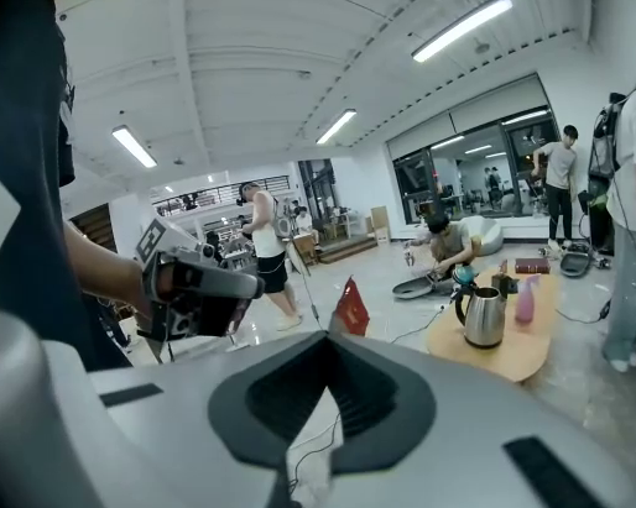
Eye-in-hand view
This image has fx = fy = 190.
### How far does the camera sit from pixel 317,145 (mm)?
4129

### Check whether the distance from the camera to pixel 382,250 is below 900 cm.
Yes.

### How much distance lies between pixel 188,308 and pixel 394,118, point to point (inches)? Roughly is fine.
187

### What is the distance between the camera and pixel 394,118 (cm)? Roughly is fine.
333

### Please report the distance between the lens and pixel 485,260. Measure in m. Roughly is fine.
2.04

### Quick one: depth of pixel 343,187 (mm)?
5515

